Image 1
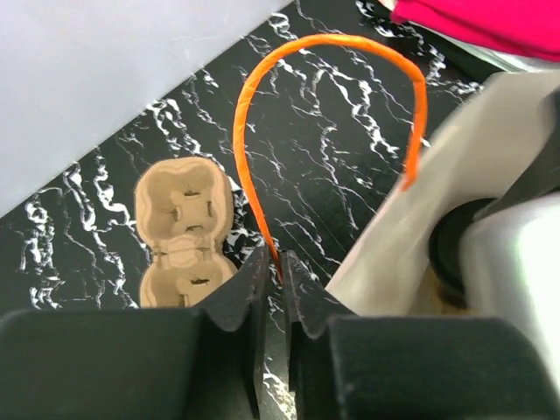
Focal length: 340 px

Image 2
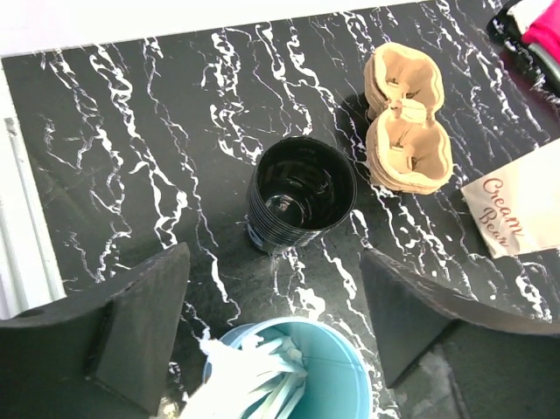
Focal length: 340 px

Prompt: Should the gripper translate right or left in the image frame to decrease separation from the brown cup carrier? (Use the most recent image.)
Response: right

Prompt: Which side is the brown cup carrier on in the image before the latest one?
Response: left

